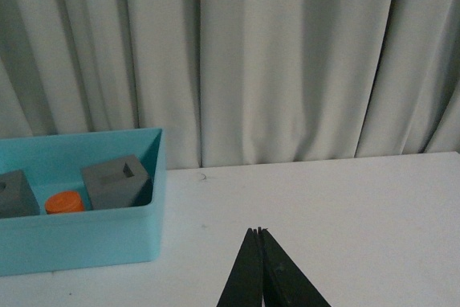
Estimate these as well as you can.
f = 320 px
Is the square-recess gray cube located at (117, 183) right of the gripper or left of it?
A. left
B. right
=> A
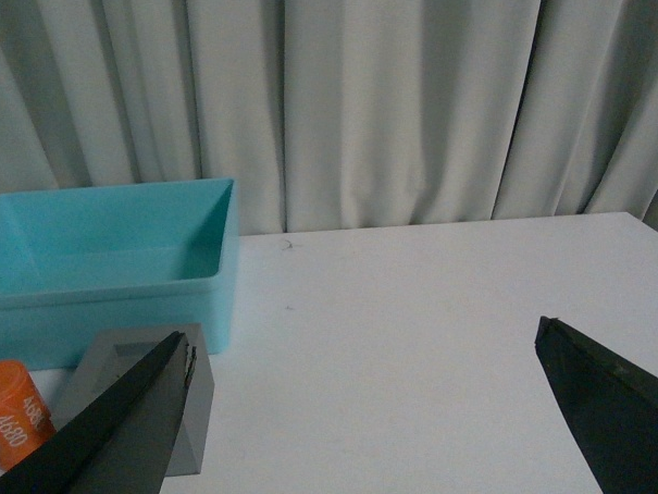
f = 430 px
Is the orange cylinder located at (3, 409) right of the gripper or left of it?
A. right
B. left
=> B
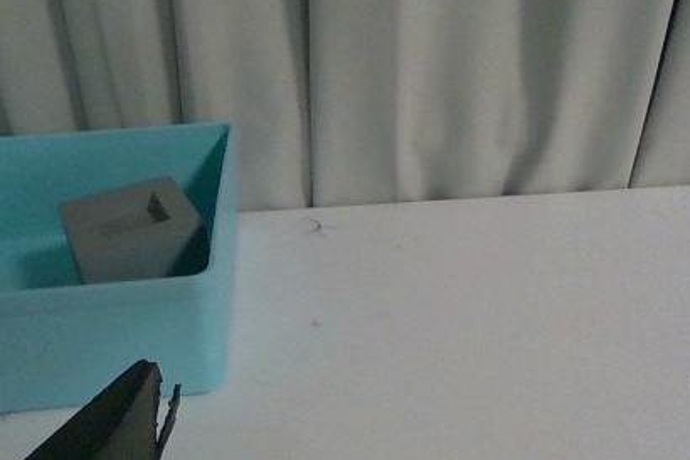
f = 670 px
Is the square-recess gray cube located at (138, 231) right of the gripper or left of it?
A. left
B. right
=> A
